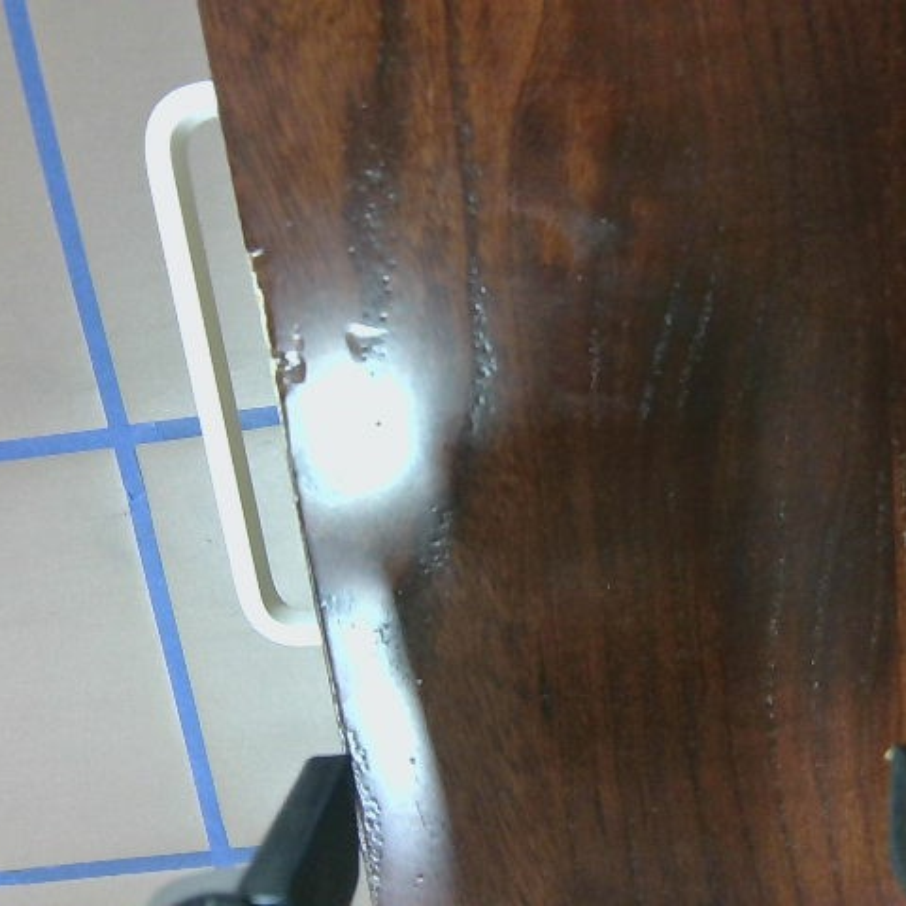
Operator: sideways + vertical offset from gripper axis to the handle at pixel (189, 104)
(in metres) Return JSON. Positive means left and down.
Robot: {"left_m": 0.112, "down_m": -0.144}
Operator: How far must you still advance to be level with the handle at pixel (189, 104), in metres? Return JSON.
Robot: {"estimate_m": 0.096}
